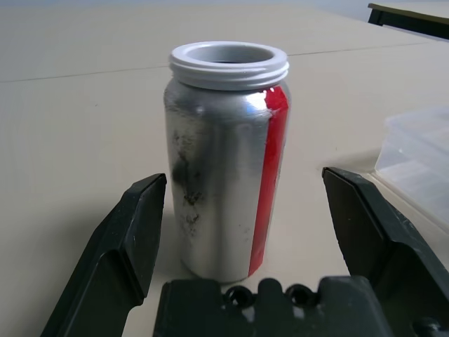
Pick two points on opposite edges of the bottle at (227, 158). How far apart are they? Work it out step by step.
Actual size ≈ 12.1 cm
Edge pixels: (227, 41), (227, 282)
Size in pixels = 282 - 41 = 241 px
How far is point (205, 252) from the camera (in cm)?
13.9
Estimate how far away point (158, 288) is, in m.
0.153
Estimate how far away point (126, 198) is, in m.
0.097
